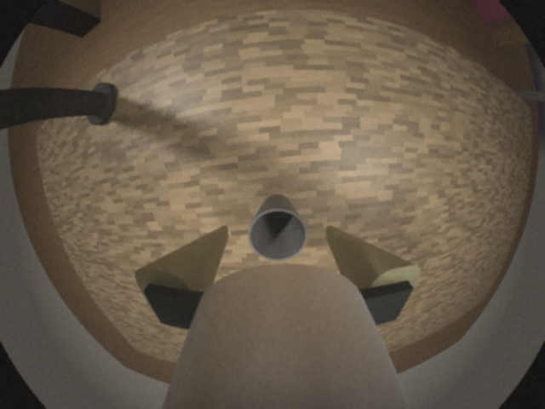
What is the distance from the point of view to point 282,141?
0.896ft

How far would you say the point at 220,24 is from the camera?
0.20 meters

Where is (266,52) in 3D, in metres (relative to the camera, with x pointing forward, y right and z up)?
(0.224, -0.008, 0.232)

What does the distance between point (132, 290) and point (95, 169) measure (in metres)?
0.34

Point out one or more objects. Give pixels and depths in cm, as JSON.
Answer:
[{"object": "cup", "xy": [278, 230], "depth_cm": 29.2}]

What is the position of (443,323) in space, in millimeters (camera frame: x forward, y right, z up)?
(498, 801, -557)

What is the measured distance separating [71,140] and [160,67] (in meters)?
0.32

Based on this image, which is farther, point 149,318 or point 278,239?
point 149,318

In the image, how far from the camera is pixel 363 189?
0.30m

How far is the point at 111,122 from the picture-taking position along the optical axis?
0.829ft

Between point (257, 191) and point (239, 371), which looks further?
point (257, 191)

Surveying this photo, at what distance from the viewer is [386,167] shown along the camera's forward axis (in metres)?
0.28

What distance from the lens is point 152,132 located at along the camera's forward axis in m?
0.27

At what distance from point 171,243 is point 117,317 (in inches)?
22.52

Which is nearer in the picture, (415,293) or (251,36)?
(251,36)

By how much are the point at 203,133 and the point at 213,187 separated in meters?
0.09

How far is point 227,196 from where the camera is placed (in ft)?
0.99

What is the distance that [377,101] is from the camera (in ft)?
0.81
